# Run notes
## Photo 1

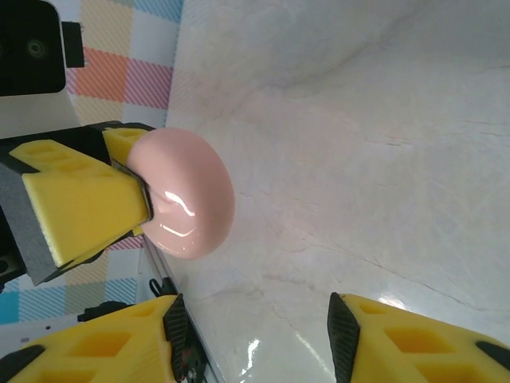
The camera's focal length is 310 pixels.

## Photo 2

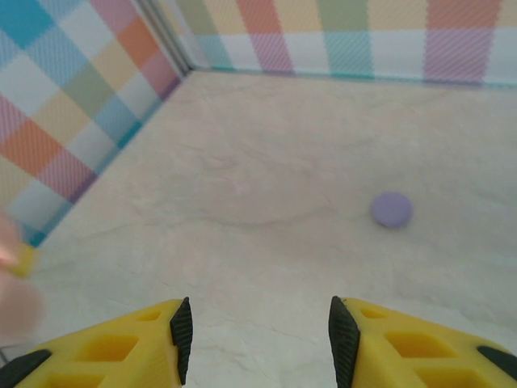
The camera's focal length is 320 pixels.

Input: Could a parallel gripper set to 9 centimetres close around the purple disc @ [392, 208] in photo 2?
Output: Yes.
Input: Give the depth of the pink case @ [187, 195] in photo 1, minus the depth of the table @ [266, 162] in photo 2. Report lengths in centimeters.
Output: -45.1 centimetres.
